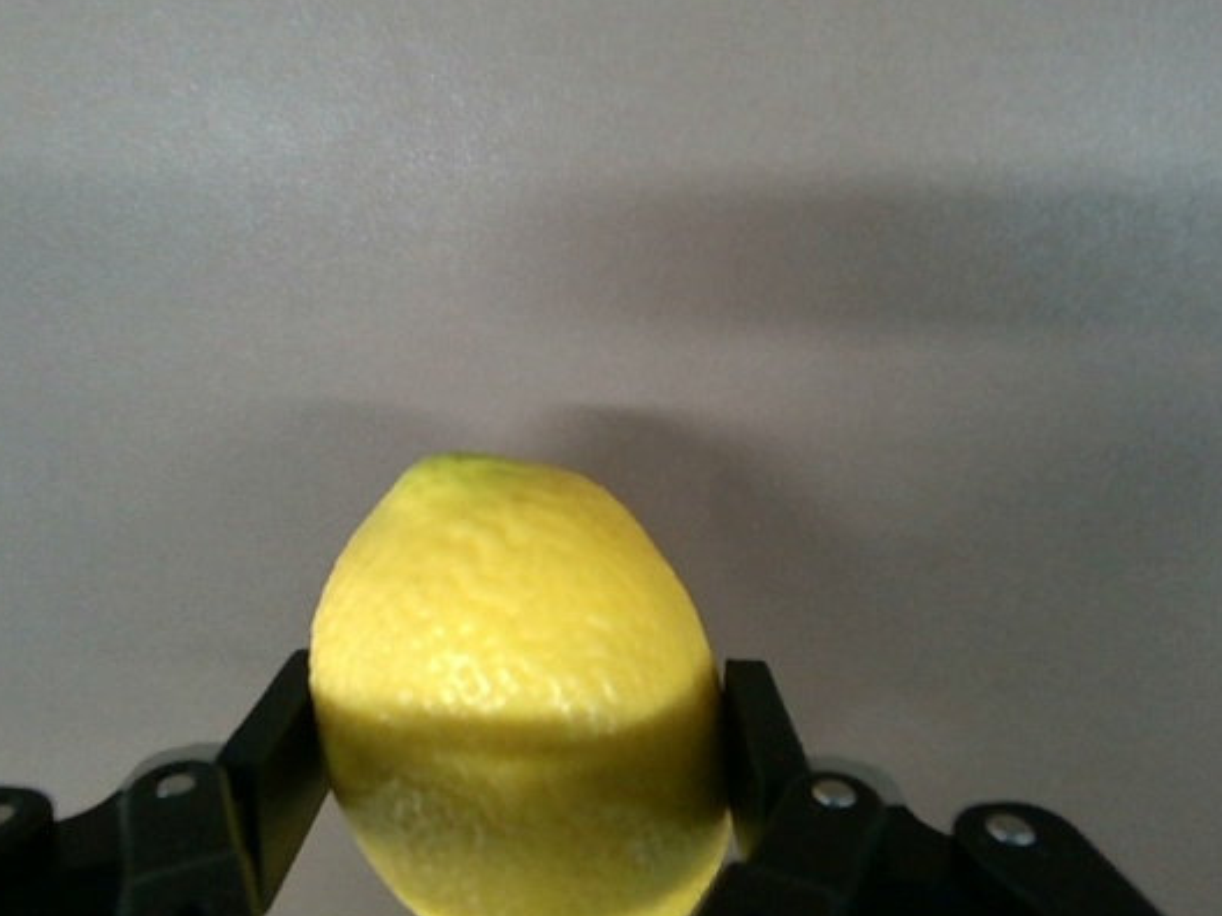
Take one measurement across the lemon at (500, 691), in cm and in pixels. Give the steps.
Physical size ≈ 6.2 cm
Edge pixels: (314, 691), (717, 691)
Size in the image = 717 - 314 = 403 px
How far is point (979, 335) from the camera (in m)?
0.194
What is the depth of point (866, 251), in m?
0.192
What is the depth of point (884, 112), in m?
0.186
